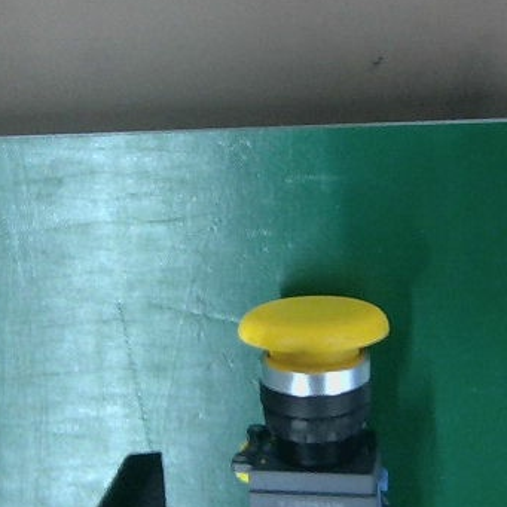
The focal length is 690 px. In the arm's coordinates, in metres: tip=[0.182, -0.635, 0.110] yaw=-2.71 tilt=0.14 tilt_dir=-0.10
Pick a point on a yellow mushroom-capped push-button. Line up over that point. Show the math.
Yellow mushroom-capped push-button: pixel (308, 335)
Spot straight below the gripper: (377, 433)
Error right in the image ≈ -0.017 m
Error up in the image ≈ 0.028 m
Image right, in the arm's axes = (cos(yaw), sin(yaw)) = (cos(-2.71), sin(-2.71)) = (-0.908, -0.418)
Image up, in the arm's axes = (-sin(yaw), cos(yaw)) = (0.418, -0.908)
Move = error right × image right + error up × image up = -0.017 × (-0.908, -0.418) + 0.028 × (0.418, -0.908) = (0.027, -0.018) m
Goal = tip + move = (0.182, -0.635) + (0.027, -0.018) = (0.209, -0.653) m
Length of the move = √(0.027² + (-0.018)²) = 0.032 m
Lined up before moving (within 0.02 m)? 0.032 ≥ 0.02, so no
